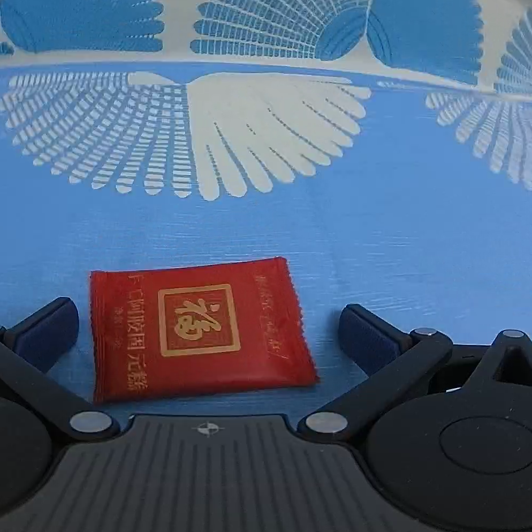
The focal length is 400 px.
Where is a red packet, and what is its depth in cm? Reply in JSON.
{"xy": [220, 327], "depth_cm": 13.6}
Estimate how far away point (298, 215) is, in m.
0.184
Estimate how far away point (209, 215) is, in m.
0.183
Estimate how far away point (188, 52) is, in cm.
29.2
